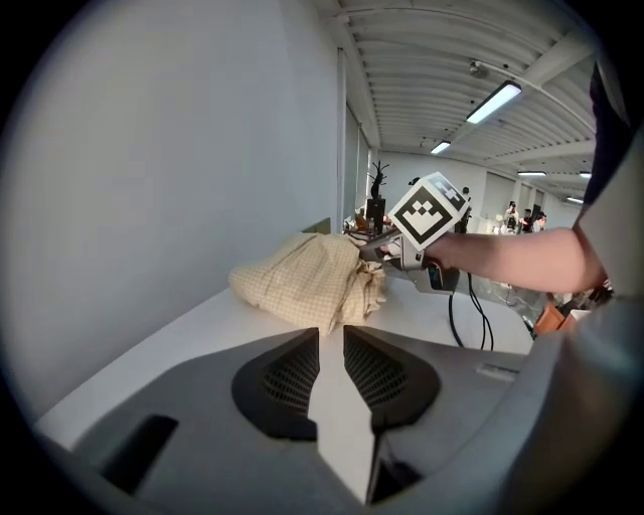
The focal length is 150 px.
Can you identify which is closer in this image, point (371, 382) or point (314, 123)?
point (371, 382)

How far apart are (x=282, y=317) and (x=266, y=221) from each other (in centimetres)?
44.0

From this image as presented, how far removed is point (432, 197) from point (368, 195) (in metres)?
3.952

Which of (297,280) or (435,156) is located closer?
(297,280)

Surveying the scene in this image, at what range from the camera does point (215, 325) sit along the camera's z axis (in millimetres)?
209

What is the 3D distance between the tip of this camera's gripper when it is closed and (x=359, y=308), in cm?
12.4

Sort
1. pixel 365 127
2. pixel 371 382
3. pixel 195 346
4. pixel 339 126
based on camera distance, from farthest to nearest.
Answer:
pixel 365 127 > pixel 339 126 > pixel 195 346 > pixel 371 382

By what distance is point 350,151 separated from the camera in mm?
2142

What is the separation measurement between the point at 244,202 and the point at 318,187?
613 millimetres

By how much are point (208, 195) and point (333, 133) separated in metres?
1.146

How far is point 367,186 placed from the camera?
3.637 m

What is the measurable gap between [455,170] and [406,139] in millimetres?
1793

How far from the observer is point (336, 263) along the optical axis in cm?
25.7

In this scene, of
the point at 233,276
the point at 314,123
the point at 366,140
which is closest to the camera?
the point at 233,276

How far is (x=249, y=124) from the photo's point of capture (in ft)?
1.213

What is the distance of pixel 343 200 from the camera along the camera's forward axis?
1.429m

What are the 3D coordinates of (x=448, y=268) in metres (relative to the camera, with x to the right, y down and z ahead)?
(0.183, 0.019, 0.190)

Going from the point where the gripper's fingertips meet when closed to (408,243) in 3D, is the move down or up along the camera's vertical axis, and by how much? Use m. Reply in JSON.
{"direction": "up", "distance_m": 0.069}

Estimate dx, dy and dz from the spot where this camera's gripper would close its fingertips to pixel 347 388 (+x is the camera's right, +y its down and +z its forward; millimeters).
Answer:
(17, 95, 26)

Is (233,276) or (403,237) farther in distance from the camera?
(233,276)

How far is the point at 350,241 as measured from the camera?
28.4cm

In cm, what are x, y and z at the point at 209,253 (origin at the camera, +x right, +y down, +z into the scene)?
(-31.9, -0.5, 36.0)

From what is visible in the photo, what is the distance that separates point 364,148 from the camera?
303.0 cm

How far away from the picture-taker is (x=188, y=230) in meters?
0.294

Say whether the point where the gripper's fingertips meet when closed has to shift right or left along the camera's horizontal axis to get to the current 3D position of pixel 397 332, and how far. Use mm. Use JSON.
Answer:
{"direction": "right", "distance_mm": 101}

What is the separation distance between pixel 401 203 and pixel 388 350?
16.9cm

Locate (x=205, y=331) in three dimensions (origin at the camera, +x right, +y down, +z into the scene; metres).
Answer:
(-0.197, 0.125, 0.196)
